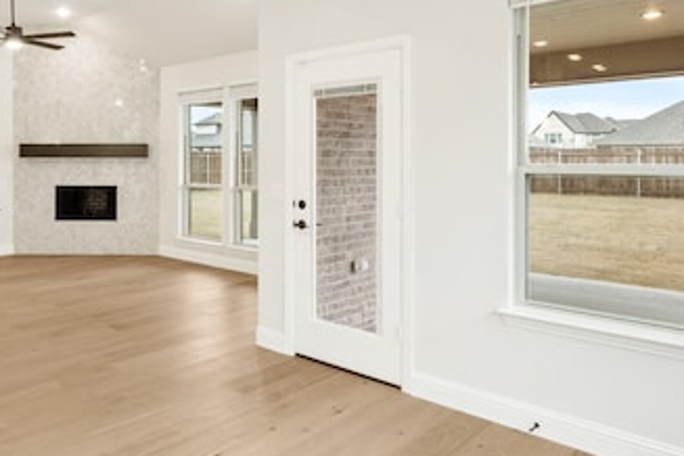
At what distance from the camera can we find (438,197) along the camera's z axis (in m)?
3.45

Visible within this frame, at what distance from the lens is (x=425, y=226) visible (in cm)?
351

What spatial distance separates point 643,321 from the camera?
10.1ft

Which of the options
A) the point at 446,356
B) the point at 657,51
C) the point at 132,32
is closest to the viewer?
the point at 657,51

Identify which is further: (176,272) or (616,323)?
(176,272)

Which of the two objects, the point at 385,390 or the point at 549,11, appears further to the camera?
the point at 385,390

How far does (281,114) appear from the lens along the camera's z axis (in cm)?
405

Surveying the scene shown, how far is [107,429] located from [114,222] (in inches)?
213

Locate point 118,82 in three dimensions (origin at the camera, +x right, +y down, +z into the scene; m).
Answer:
(-3.19, -2.07, 7.48)

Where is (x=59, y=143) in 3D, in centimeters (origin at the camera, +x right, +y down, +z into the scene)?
(-402, -119, 739)

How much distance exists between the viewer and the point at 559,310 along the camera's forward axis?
324cm

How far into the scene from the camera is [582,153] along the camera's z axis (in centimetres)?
313

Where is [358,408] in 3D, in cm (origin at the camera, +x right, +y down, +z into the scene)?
(5, 99, 340)

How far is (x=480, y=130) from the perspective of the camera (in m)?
3.27

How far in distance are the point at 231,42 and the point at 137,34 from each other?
1347 mm

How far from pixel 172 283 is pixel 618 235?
14.6 feet

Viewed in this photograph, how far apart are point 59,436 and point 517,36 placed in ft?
10.2

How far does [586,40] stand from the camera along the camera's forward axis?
3107 millimetres

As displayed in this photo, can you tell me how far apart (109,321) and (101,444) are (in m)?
2.11

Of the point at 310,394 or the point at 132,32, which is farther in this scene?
the point at 132,32

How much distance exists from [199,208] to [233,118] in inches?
55.4

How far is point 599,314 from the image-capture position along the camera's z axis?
3175 mm

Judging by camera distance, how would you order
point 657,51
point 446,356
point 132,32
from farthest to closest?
point 132,32, point 446,356, point 657,51
